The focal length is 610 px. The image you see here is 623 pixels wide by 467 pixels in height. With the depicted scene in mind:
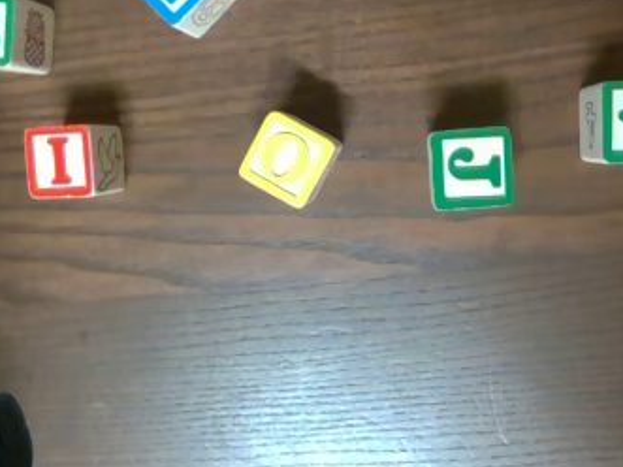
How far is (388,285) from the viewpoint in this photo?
27.2 centimetres

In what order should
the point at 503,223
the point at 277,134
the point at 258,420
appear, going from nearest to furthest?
the point at 277,134 < the point at 503,223 < the point at 258,420

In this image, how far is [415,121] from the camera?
10.22 inches

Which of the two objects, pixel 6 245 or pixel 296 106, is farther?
pixel 6 245

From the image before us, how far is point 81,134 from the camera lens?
0.25 meters

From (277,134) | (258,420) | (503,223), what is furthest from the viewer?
(258,420)

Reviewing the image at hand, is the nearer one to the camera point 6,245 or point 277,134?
point 277,134

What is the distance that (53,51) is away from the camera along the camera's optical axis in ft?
0.91

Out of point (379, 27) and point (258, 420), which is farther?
point (258, 420)

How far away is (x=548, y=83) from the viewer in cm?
24.9

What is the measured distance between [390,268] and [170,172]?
0.11m

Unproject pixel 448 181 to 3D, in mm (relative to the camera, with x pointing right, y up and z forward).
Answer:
(52, 20, 231)

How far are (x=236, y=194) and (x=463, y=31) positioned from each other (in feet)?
0.40

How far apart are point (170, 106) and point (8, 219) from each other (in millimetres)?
98

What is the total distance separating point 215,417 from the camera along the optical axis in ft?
0.96

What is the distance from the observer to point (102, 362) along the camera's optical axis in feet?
0.98

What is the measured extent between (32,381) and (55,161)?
4.71 inches

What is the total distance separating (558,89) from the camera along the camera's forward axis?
24.9 centimetres

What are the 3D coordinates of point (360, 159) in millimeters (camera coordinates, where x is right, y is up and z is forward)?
(21, 33, 265)

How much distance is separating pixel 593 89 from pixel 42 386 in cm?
28.4

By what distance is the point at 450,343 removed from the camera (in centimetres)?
27.1

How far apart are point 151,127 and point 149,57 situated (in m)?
0.03

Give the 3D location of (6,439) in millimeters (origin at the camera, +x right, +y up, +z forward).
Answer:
(-45, -30, 92)
